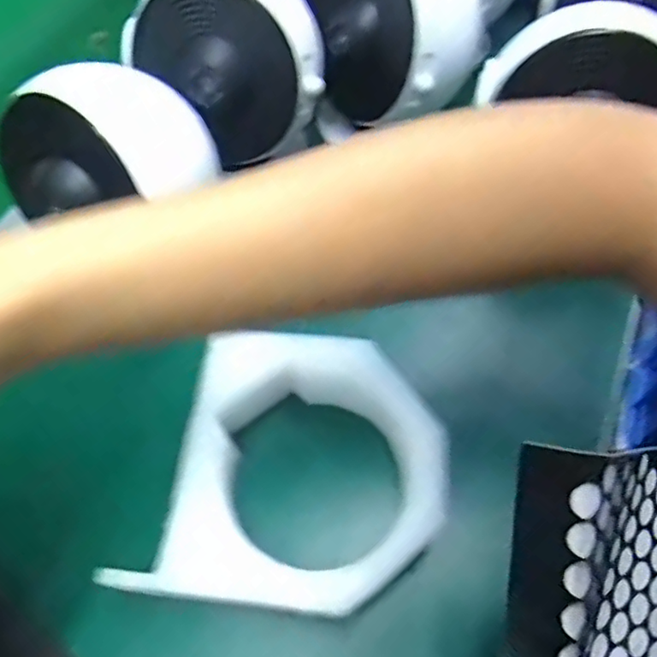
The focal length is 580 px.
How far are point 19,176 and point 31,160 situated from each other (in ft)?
0.049

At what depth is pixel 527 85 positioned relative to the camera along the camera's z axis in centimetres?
29.4

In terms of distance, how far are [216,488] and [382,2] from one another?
270mm

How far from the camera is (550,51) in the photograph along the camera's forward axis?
0.277 metres

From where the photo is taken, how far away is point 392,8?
1.038 feet

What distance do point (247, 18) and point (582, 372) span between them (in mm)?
275

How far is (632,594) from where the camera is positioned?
7.62 inches

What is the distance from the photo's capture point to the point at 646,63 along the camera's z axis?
0.268 metres

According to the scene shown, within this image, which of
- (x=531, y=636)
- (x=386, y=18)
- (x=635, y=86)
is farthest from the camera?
(x=386, y=18)

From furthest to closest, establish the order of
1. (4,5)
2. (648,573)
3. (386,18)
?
1. (4,5)
2. (386,18)
3. (648,573)

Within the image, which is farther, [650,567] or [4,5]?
[4,5]

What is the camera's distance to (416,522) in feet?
0.811

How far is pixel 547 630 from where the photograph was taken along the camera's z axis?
15.4cm

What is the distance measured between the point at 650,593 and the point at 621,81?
0.736 ft

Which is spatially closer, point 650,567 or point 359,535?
point 650,567

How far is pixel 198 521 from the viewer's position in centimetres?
25.2

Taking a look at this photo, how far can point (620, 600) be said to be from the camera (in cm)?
19.2

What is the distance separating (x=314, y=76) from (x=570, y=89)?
133 mm

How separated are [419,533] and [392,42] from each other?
0.261 m

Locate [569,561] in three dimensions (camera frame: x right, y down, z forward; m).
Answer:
(0.064, 0.062, 0.155)

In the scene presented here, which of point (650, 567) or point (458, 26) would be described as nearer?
point (650, 567)

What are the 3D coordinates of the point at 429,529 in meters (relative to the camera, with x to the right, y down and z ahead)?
(0.043, 0.085, 0.246)

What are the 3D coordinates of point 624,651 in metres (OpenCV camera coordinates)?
(0.097, 0.106, 0.191)
